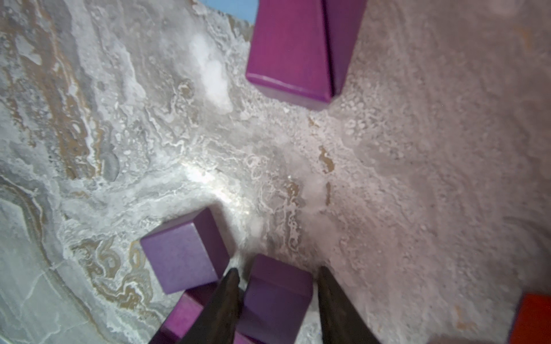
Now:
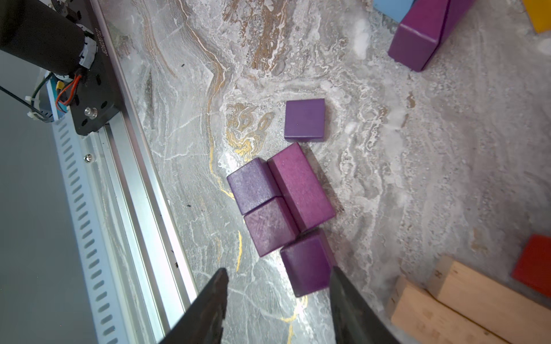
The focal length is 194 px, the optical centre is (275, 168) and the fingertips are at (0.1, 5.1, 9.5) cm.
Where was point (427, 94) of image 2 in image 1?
[346, 143]
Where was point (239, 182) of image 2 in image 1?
out of view
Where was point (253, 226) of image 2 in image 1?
out of view
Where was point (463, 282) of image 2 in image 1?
out of view
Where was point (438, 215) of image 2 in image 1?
[410, 304]
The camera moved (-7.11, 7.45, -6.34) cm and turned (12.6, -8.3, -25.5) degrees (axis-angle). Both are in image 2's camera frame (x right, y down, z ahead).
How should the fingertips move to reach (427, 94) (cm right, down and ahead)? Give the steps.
In image 1: (346, 143)
Lens distortion: small
With the camera's turn undone = (346, 143) rotated by (-12.6, 8.3, 25.5) degrees = (375, 227)
Shift in y = 227 - 94 = 133 px
Pixels from centre = 227 - 168 = 59 px
Depth = (focal length * move down - pixels from centre * move ahead) / shift = (194 * 7.45 - 59 * (-6.34)) / 133 = (1445.3 - (-374.06)) / 133 = 1819.36 / 133 = 13.7 cm
Right of the camera ≈ 10.8 cm
Down from the camera ≈ -4.9 cm
From the fingertips = (right, down, depth) - fingertips = (10.8, -4.9, 13.7) - (0.1, 5.1, 9.5) = (10.7, -10.0, 4.2) cm
Is that point where the fingertips would close? no
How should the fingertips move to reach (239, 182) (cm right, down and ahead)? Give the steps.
In image 1: out of view, so can't triangulate
Estimated depth ≈ 14.5 cm
Right of the camera = (x - centre x) * depth / focal length = (239 - 275) * 14.5 / 194 = -2.7 cm
Down from the camera = (y - centre y) * depth / focal length = (182 - 168) * 14.5 / 194 = 1.0 cm
From the fingertips = (right, down, depth) - fingertips = (-2.7, 1.0, 14.5) - (0.1, 5.1, 9.5) = (-2.8, -4.1, 5.0) cm
Is that point where the fingertips would close? no
